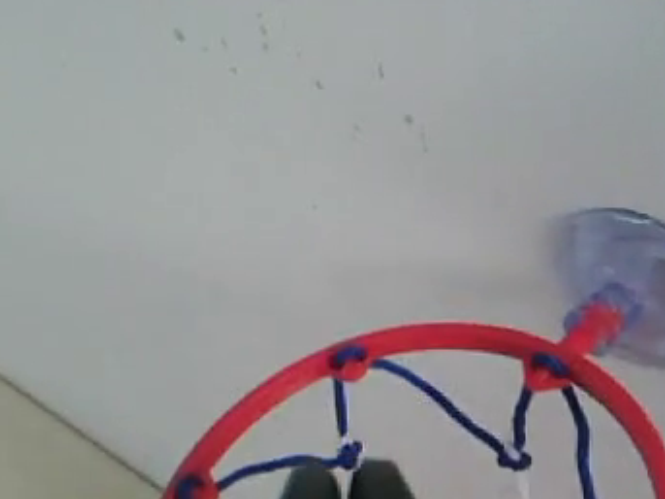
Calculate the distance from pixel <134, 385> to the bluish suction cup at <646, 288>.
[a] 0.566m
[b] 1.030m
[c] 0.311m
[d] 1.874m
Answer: [c]
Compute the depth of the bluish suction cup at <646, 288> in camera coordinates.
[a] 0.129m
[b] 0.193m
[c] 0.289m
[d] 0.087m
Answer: [b]
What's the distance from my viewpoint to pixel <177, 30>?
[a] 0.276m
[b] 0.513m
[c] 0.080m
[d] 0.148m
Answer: [a]
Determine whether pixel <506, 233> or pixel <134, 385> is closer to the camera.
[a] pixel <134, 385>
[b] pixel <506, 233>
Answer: [b]
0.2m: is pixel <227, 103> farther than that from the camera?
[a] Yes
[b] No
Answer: [a]
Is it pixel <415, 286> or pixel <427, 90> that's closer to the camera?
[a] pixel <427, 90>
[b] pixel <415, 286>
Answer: [a]
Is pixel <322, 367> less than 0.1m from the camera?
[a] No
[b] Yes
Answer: [a]
